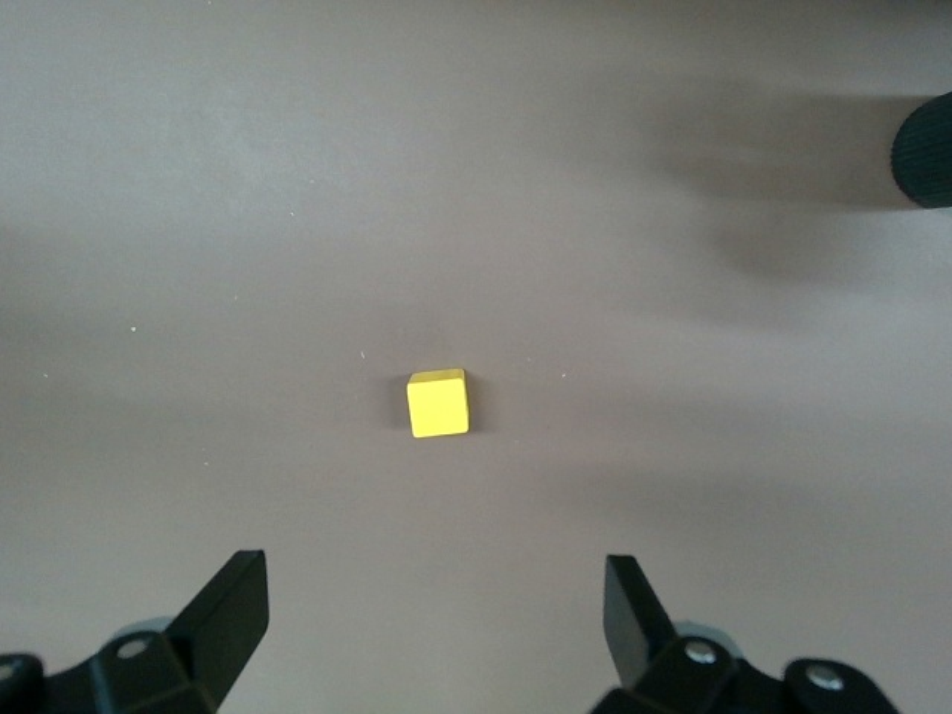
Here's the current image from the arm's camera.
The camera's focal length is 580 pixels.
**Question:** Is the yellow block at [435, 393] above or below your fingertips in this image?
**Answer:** The yellow block at [435, 393] appears above the fingertips in the image.

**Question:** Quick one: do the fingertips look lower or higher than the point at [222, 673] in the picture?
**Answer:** In the picture, the fingertips appear higher than the point at [222, 673].

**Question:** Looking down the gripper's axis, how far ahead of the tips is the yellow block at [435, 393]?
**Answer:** Close to 0.342 metres.

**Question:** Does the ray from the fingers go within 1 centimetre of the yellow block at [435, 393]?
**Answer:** no

